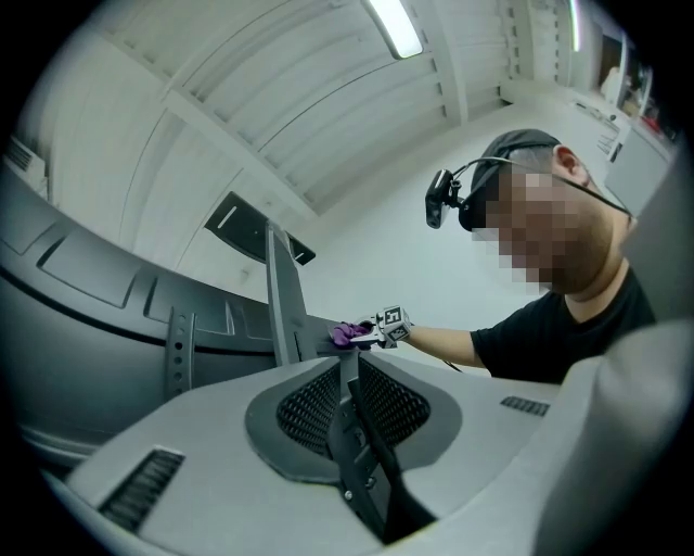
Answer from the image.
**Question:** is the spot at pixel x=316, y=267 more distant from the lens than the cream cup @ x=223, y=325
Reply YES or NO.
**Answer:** I'd need a view that shows the cream cup, and this one doesn't.

